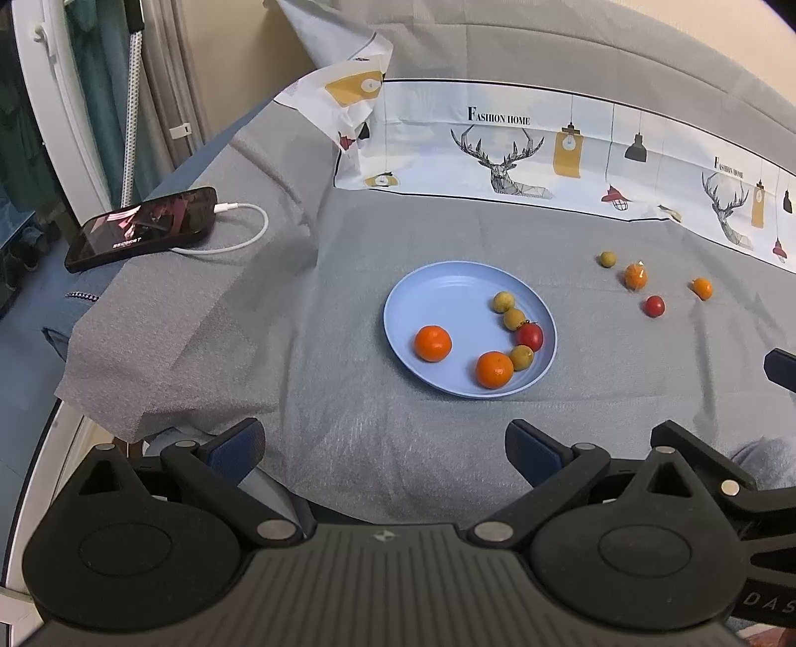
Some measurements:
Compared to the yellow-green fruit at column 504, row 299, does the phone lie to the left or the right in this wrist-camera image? left
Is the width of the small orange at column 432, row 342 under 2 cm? no
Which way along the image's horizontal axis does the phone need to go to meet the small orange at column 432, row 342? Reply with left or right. right
